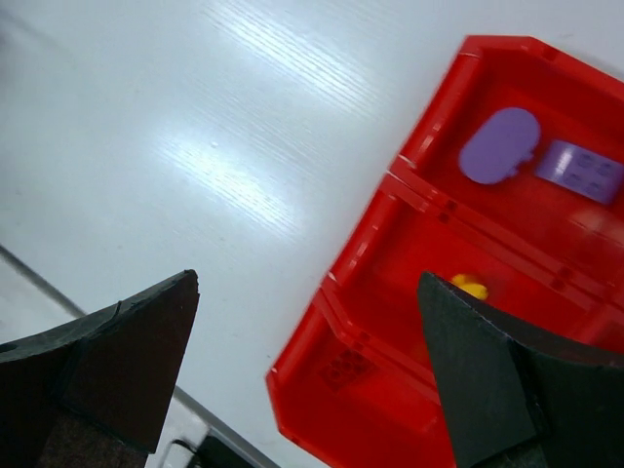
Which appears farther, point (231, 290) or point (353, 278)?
point (231, 290)

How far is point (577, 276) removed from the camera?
0.25 meters

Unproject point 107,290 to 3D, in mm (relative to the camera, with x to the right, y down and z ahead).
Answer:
(-261, 71, 467)

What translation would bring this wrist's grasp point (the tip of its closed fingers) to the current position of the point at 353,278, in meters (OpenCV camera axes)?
(0.035, 0.022, 0.187)

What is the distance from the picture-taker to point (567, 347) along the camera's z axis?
0.249ft

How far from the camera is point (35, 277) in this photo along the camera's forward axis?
0.50m

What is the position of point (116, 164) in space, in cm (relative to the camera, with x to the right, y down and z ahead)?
(-23.2, -7.7, 43.3)

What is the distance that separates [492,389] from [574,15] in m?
0.33

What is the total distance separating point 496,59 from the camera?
27.7 centimetres

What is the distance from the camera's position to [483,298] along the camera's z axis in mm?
324

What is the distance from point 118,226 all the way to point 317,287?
24.9cm

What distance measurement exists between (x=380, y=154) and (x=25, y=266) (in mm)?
484

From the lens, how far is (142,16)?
1.293 ft

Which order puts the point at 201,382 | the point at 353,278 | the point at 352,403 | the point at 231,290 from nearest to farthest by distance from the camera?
the point at 353,278 < the point at 352,403 < the point at 231,290 < the point at 201,382

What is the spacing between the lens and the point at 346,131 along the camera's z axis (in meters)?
0.36

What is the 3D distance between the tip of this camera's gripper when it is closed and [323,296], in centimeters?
20.0

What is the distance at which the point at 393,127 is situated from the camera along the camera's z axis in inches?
13.58

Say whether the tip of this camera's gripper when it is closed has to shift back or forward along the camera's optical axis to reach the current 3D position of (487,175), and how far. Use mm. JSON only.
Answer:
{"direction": "forward", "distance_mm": 150}

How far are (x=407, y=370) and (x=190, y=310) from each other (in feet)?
0.69

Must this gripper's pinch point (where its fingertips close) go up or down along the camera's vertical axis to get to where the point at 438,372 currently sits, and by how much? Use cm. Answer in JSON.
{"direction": "down", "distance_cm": 2.7}

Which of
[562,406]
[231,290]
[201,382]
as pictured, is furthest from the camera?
[201,382]

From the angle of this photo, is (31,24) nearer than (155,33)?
No

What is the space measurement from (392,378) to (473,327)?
12.36 inches

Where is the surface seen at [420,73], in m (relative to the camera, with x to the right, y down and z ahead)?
(0.088, -0.138, 0.331)

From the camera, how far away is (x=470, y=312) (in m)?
0.10

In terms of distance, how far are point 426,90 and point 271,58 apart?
0.15m
